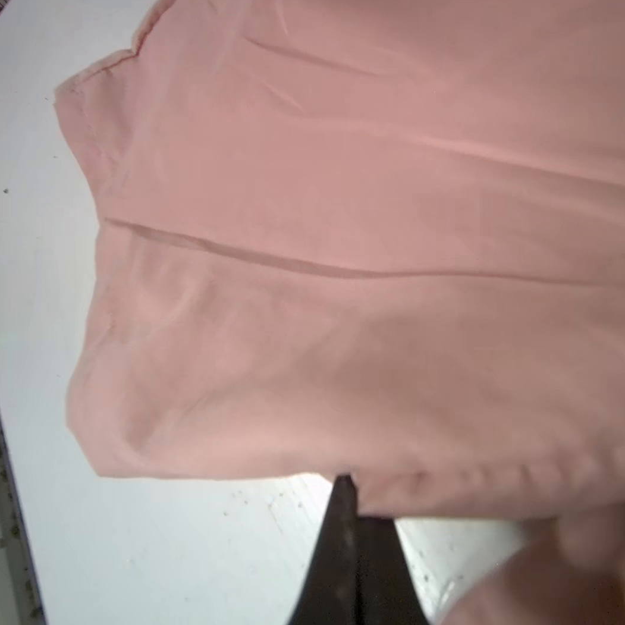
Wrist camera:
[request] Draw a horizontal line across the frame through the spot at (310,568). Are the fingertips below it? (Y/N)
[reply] N
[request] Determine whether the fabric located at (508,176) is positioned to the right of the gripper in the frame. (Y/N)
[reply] Y
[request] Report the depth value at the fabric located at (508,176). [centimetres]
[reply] 13.5cm
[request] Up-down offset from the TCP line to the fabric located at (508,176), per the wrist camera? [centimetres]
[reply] 5.1cm up
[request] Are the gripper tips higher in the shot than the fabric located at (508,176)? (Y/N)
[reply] N
